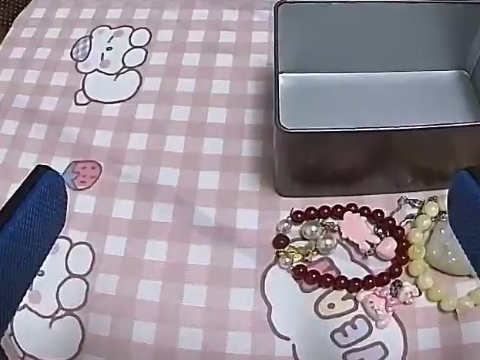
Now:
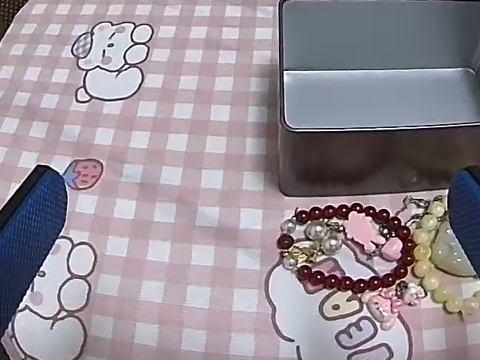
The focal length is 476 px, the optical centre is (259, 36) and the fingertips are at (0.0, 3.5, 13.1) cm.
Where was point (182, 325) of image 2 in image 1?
[180, 324]
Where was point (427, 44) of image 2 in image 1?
[421, 46]
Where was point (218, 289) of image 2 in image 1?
[215, 287]
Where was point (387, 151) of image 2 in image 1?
[382, 152]
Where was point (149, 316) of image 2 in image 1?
[147, 315]
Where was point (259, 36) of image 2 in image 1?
[255, 39]
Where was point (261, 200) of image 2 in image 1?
[257, 200]
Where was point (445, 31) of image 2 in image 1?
[439, 33]
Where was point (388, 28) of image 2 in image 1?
[383, 31]
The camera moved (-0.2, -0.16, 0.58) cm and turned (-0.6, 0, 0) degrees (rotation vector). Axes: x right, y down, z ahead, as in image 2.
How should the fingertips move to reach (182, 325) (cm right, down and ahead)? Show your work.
Match in image 1: (180, 324)
Lens distortion: too large to triangulate
Depth: about 20.6 cm
Right of the camera: about -3.9 cm
Down from the camera: about 14.6 cm
From the fingertips = (right, down, depth) - fingertips = (-3.9, 14.6, 20.6) - (0.0, 3.5, 13.1) = (-3.9, 11.1, 7.5) cm
Is that point where the fingertips would close? no
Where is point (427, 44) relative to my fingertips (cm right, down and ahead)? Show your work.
Match in image 1: (421, 46)
Lens distortion: small
Corrected for the turn = (421, 46) rotated by (0.6, 0, 0) degrees = (421, 41)
Disparity in x = 421 - 427 = -6 px, too small to triangulate
Depth: about 30.1 cm
Right of the camera: about 11.1 cm
Down from the camera: about 0.5 cm
From the fingertips = (right, down, depth) - fingertips = (11.1, 0.5, 30.1) - (0.0, 3.5, 13.1) = (11.1, -3.0, 17.0) cm
Is that point where the fingertips would close? no
